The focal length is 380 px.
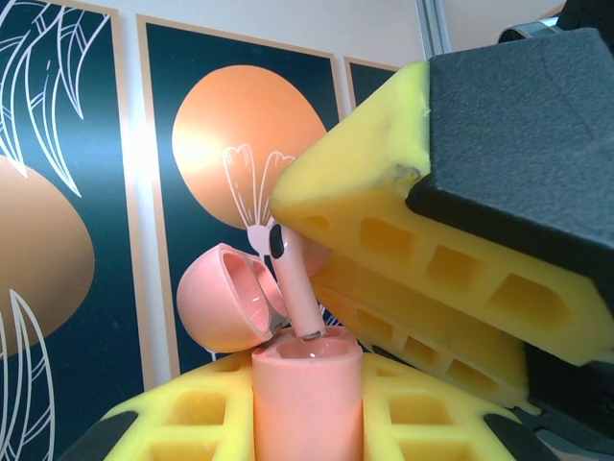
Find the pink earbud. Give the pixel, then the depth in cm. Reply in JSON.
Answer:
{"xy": [295, 288], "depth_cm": 7.6}

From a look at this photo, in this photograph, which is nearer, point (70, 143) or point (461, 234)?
point (461, 234)

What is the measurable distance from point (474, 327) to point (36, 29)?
0.578 metres

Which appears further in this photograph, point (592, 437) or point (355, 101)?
point (355, 101)

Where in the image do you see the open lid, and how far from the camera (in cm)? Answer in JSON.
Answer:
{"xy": [225, 298], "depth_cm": 7.0}

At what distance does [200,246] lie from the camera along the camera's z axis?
51.2 cm

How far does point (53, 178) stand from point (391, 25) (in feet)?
2.241

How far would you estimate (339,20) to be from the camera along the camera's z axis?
70.2 centimetres

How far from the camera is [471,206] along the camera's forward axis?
50 millimetres

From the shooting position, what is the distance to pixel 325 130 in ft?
2.125

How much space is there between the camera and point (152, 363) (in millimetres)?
461

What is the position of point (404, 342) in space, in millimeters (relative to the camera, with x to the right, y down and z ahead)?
(23, 26, 90)

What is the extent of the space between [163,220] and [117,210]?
0.055m

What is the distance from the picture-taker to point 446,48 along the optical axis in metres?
0.791

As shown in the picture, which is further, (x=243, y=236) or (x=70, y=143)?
(x=243, y=236)

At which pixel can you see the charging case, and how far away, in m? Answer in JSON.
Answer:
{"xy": [307, 408], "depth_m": 0.063}

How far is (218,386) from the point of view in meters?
0.070

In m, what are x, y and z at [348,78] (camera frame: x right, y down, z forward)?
(0.080, -0.282, 0.693)

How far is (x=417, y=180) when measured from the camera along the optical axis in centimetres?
5.5

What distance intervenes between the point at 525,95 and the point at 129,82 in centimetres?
54.0
